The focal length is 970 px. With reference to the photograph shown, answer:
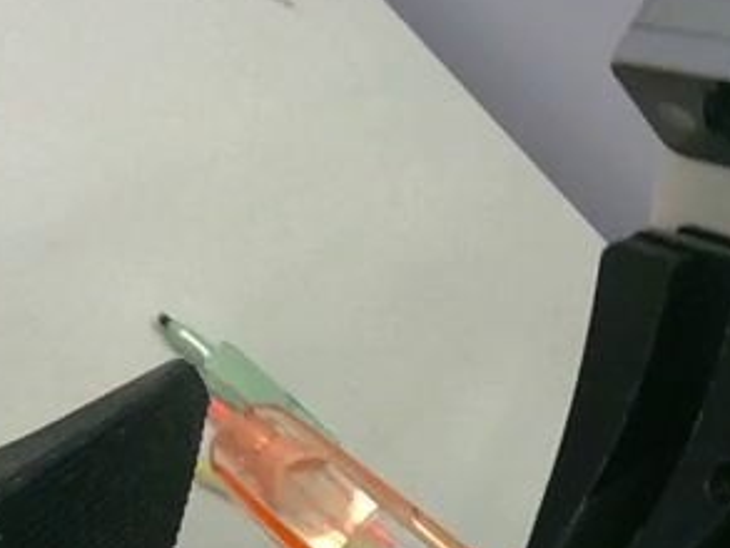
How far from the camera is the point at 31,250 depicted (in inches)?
19.49

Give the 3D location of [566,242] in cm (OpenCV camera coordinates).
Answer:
(15.3, -2.4, 72.5)

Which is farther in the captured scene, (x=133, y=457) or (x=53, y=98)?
(x=53, y=98)

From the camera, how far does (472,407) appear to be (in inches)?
23.06

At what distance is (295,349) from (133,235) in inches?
4.03

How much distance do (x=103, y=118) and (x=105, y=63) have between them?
4.2 cm

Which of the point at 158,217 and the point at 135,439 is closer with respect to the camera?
the point at 135,439

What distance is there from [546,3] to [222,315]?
380 millimetres

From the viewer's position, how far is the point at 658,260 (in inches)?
8.58

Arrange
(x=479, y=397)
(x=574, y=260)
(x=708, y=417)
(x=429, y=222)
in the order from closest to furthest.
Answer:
(x=708, y=417) < (x=479, y=397) < (x=429, y=222) < (x=574, y=260)

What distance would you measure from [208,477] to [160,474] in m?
0.339

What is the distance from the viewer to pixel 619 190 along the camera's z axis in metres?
0.774

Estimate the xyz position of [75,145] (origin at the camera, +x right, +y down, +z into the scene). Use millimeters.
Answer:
(-149, -68, 543)

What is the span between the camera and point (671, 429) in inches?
8.95

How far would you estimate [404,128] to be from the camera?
69.7 cm

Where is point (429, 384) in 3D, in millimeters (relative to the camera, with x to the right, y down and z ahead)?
(39, 65, 577)

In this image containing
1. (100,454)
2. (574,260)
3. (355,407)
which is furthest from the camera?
(574,260)

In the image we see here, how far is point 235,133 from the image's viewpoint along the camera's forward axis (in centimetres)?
60.8

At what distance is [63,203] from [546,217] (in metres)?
0.356

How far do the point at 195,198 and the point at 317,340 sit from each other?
0.104 metres

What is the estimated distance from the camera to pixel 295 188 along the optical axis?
610 millimetres

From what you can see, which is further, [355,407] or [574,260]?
[574,260]

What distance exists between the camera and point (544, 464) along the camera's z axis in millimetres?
589
